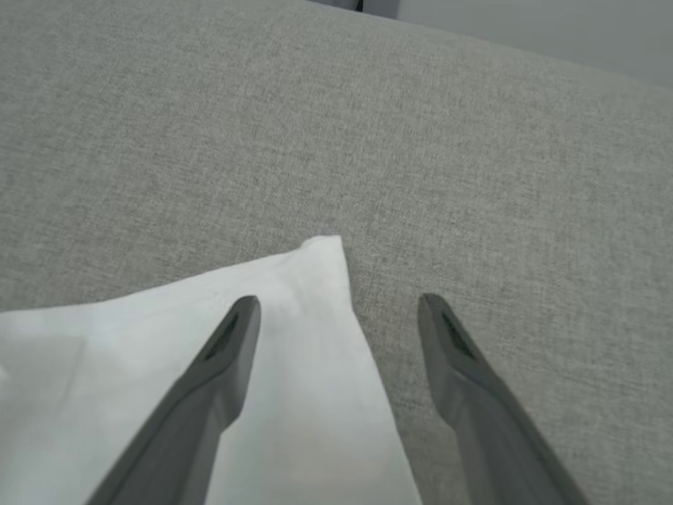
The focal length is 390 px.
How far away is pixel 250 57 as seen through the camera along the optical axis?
170 mm

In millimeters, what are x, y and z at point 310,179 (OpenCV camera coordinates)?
(-10, -28, 148)

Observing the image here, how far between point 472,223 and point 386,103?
0.211 ft

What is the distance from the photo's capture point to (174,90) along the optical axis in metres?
0.157

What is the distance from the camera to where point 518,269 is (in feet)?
0.473

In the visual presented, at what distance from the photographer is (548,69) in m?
0.191

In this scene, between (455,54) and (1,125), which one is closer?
(1,125)

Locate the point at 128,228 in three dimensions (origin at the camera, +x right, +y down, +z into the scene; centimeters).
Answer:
(-7.1, -0.8, 13.2)

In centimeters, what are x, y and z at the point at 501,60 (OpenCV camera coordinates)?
(8.1, -9.5, 19.0)

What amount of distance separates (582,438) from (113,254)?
16.3 centimetres

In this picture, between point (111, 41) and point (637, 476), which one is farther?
point (111, 41)

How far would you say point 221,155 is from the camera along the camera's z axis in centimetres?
14.7

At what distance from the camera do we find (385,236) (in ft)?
0.468

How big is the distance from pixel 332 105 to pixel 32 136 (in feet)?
0.382

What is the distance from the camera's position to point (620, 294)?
14.5cm

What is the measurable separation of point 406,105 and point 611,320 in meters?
0.116

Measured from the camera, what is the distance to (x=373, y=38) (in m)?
0.185

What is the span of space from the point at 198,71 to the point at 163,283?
9.5 centimetres

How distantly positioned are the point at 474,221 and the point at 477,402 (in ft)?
0.298

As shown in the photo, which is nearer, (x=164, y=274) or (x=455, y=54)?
(x=164, y=274)

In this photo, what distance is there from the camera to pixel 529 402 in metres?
0.126
